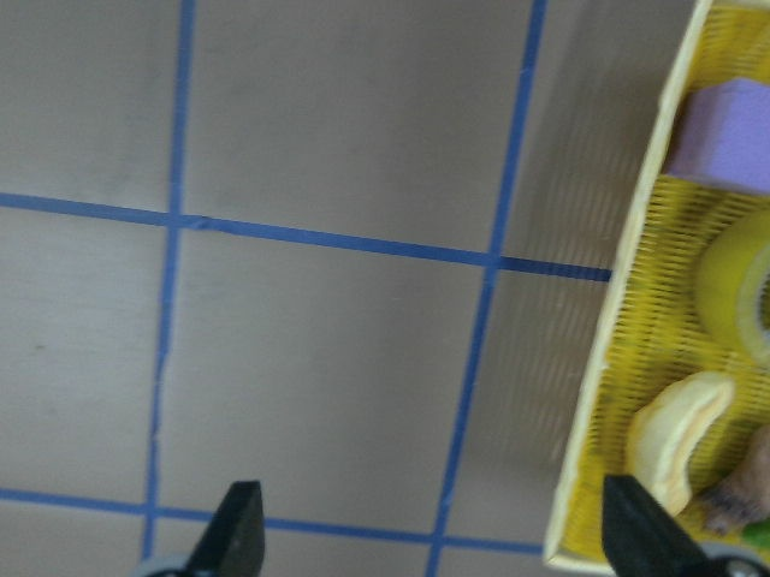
**Side offset from my fingertips to the basket seen at 651,341?**
0.193 m right

**How far must I push the gripper forward so the fingertips line up with the basket seen at 651,341?**
0.273 m

